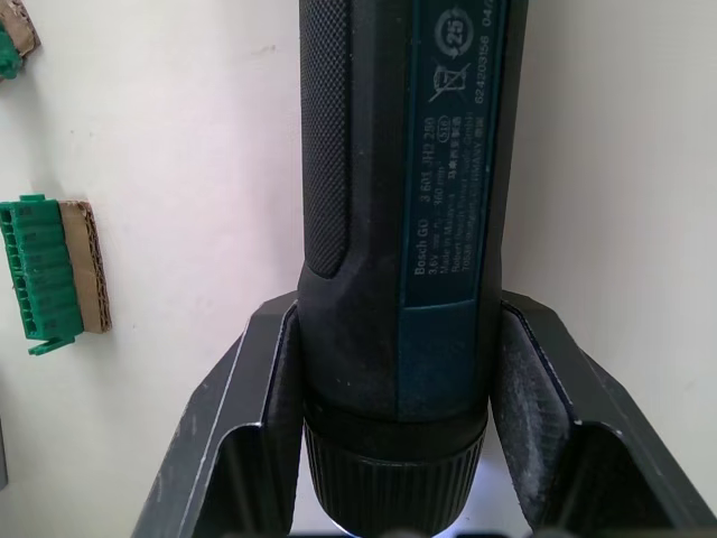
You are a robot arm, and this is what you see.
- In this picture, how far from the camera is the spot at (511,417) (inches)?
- 3.0 in
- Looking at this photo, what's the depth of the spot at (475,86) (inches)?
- 2.4 in
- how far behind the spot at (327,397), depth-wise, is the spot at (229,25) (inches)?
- 1.0 in
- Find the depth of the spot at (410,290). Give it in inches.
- 2.6 in
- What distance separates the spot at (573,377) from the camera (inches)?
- 2.5 in
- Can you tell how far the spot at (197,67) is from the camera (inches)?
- 4.4 in
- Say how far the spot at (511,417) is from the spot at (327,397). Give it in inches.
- 1.3 in
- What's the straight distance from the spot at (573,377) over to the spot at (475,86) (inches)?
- 1.7 in
